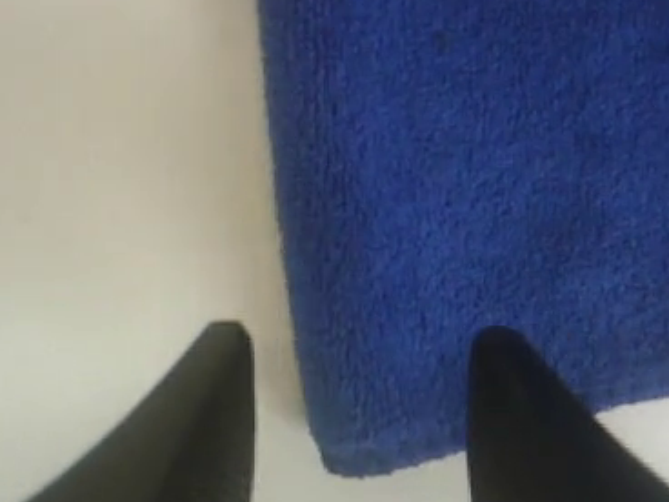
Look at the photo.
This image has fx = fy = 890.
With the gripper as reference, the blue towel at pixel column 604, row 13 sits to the right.
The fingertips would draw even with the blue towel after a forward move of 4.7 centimetres.
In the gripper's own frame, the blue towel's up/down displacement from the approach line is 4.2 centimetres up.
